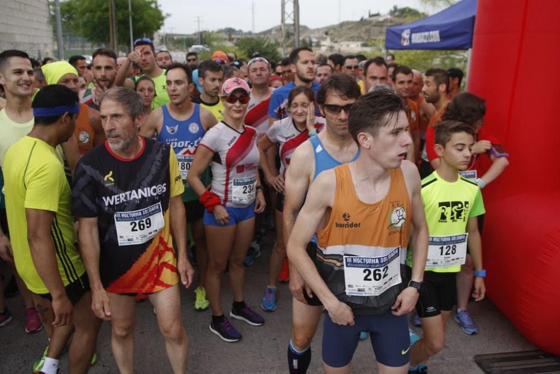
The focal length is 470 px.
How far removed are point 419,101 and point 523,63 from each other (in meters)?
2.61

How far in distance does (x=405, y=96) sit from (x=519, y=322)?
10.1ft

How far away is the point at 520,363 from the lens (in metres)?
3.38

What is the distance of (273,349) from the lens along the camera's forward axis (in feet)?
11.6

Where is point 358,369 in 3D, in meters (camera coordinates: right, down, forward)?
(0.55, 1.26, 3.26)

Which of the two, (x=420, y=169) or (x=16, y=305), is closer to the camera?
(x=16, y=305)

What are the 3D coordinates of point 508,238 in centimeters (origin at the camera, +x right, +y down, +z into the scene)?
(174, 39, 358)

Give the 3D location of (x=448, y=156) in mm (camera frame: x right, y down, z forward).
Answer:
(1078, -197, 3002)

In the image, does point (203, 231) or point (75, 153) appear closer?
point (75, 153)

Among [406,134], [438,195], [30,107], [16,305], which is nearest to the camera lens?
[406,134]

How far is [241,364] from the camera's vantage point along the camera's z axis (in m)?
3.35

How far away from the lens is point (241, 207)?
370 centimetres

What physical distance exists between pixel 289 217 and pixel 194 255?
2733 mm

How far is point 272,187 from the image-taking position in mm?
4172

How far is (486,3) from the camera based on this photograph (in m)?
3.90

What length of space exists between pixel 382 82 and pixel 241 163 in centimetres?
254

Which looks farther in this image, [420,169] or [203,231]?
[420,169]

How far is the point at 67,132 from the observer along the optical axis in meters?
2.68

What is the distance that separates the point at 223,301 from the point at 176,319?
158 cm

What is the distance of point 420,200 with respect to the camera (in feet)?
7.82

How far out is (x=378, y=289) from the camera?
2.24 metres

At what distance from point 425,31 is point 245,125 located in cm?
560

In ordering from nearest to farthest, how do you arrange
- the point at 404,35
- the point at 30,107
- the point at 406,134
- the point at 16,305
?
the point at 406,134 < the point at 30,107 < the point at 16,305 < the point at 404,35
